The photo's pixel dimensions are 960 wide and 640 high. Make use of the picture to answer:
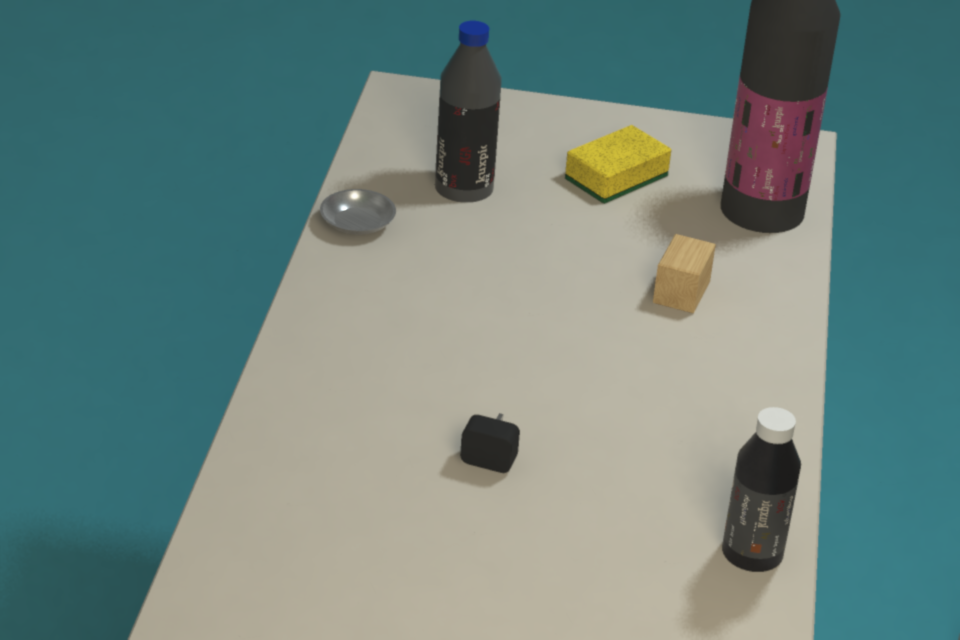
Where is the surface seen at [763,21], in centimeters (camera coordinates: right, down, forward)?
(27.3, -28.8, 198.7)

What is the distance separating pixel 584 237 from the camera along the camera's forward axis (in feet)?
6.842

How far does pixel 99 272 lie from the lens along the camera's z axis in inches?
132.42

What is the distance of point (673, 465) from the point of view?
5.916ft

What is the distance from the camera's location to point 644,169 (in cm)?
215.4

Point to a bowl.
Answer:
(357, 211)

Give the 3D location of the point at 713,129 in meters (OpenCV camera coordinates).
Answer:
(0.258, -0.210, 2.274)

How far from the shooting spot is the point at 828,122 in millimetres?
3894

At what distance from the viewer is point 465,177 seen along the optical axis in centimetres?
210.7

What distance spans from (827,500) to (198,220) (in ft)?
3.887

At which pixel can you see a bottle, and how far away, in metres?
(763,494), 1.649 metres

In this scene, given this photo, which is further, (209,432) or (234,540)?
(209,432)

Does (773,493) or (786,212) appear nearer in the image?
(773,493)

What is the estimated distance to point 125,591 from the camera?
109.12 inches

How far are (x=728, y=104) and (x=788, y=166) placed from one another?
188.6 centimetres

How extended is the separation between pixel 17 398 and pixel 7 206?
1.737 ft

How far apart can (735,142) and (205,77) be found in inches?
78.44

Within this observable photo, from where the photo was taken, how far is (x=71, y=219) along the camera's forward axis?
11.428 feet

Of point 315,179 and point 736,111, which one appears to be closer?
point 736,111
